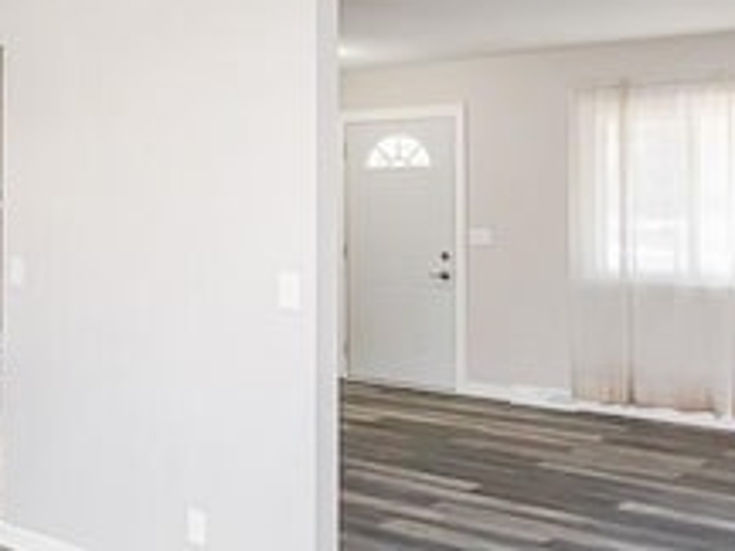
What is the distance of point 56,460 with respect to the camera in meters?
4.26

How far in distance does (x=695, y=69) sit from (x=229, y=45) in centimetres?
447

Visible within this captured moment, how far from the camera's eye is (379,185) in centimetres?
874

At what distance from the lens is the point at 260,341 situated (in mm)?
3665

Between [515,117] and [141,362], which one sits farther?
[515,117]

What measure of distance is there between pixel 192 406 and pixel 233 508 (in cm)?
38

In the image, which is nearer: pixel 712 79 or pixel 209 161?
pixel 209 161

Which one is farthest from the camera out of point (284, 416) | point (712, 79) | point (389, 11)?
point (712, 79)

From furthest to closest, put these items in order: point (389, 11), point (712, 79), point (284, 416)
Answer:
point (712, 79)
point (389, 11)
point (284, 416)

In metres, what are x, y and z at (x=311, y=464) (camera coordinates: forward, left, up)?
(3.55, 0.19, -0.60)

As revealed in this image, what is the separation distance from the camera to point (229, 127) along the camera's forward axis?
12.2 feet

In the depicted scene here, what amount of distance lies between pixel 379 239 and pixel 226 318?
503 cm

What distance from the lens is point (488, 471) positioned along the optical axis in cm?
616

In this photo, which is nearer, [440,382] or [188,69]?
[188,69]

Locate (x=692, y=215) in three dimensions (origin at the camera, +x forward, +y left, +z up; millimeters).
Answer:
(7457, -1932, 366)

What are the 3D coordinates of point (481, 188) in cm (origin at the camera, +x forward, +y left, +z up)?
(828, -76, 62)

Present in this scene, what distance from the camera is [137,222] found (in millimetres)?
3984

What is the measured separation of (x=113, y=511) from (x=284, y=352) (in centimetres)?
104

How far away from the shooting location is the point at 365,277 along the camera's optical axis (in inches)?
347

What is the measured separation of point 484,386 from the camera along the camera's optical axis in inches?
328

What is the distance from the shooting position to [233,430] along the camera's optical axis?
3744 mm

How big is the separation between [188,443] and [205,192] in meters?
0.88

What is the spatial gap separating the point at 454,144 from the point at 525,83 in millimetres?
661
